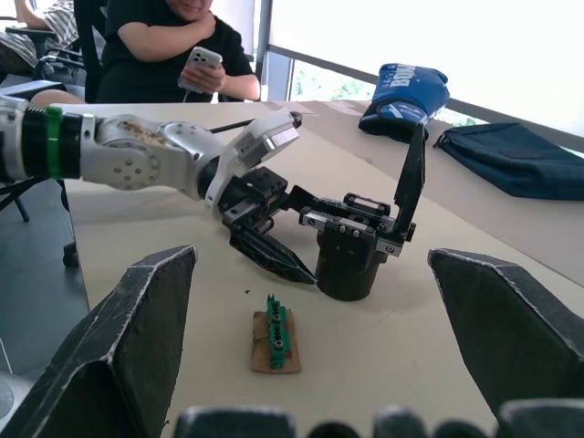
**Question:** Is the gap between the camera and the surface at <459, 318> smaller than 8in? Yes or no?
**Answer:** Yes.

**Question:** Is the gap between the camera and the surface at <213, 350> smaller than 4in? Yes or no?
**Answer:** No.

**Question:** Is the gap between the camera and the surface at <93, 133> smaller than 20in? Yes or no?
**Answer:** Yes.

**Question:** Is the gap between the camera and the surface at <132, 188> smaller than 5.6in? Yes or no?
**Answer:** No.

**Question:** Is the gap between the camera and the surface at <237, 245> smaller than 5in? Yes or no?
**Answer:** No.

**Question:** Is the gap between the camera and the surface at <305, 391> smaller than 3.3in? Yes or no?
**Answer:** No.

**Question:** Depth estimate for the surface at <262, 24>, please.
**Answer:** ~62.9in.

